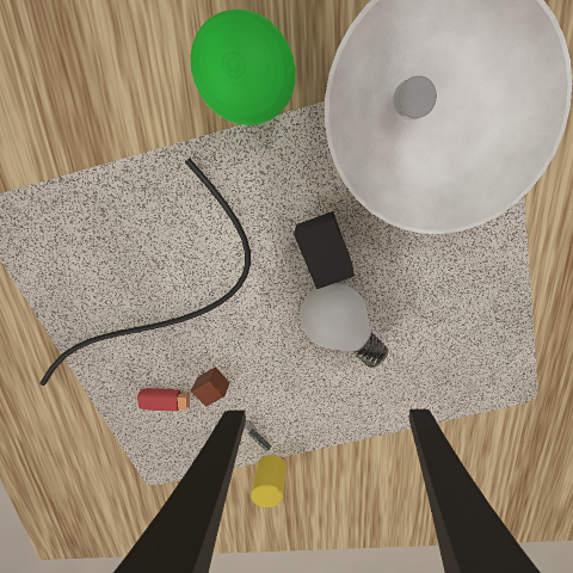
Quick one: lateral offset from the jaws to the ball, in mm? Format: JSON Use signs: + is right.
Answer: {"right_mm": -48}
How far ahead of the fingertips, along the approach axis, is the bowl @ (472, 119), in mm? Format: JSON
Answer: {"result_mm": 212}
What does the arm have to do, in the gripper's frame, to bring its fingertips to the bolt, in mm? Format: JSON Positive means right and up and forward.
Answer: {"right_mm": -80, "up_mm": -211, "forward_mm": 204}
